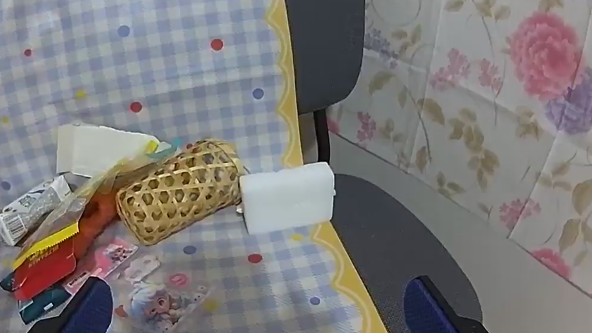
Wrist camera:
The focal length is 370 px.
Gust hitting the wicker basket seen at <181, 191> on its outward-facing side: would it move right or left in the photo?
right
Measuring in pixels up from the bottom edge of the photo, is the white tissue seen at <92, 146> at a lesser height than the white foam block seen at <289, 197>?
no
If this image had been mistakenly mirrored left-to-right, on which side of the white foam block seen at <289, 197> would the white tissue seen at <92, 146> appear, left or right?
right
Using only one horizontal arrow key, which one, right or left, walks a crosshair from the red wrapper seen at <44, 268> onto the white foam block seen at <289, 197>?
right
